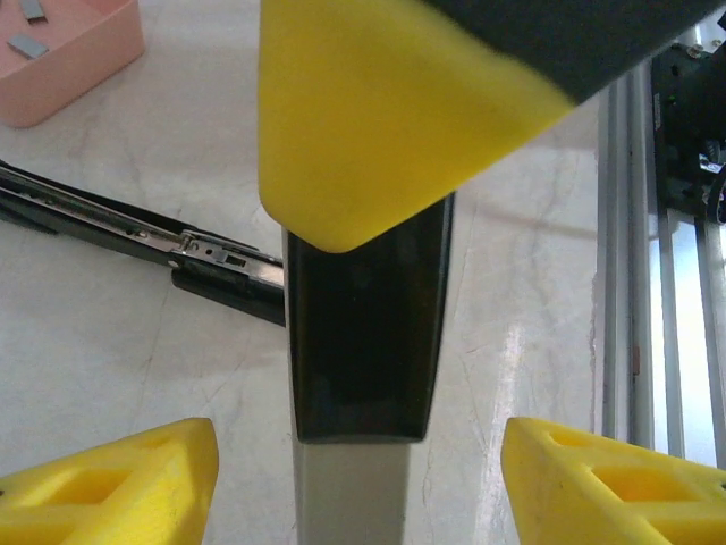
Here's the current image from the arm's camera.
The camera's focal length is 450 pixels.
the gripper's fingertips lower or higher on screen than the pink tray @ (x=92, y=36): Lower
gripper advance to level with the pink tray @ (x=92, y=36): 10.2 in
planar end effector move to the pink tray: Left 6.8 in, up 3.4 in
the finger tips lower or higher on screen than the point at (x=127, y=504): Higher
